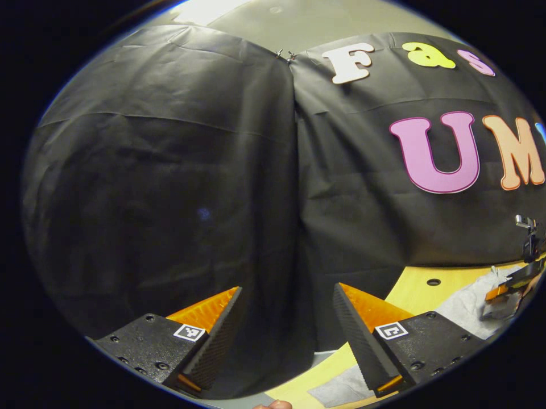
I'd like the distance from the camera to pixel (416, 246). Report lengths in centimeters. It's roughly 49.9 cm from the lens.
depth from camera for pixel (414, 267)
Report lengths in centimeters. Pixel (414, 267) sits about 51.0 cm away.
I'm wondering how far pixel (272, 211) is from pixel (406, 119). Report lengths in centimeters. About 58.3 cm apart.
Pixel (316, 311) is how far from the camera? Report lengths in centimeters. 68.3 cm, roughly.
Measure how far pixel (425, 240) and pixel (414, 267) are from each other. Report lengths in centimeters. 13.9 cm
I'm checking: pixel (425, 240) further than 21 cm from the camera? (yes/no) Yes.
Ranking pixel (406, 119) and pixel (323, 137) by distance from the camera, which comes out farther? Pixel (323, 137).
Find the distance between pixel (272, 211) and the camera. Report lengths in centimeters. Close to 52.9 cm.
